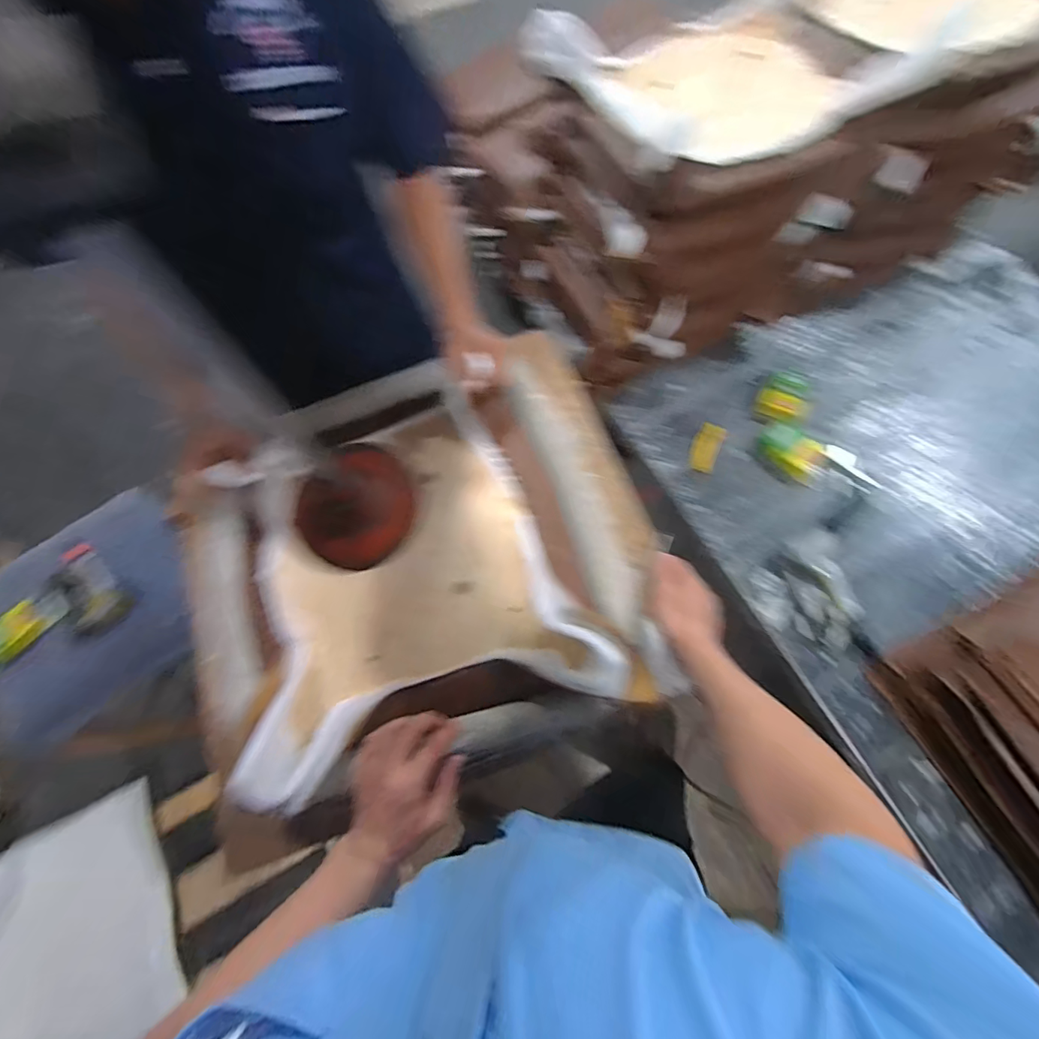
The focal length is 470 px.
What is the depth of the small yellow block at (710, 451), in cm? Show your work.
Edges: (715, 424), (696, 472)
True span ≈ 11.4 cm
Span in pixels = √((715 - 696)² + (472 - 424)²) = 52 px
Distance = focal length × true span / span in pixels = 470 × 11.4 / 52 = 103.0 cm
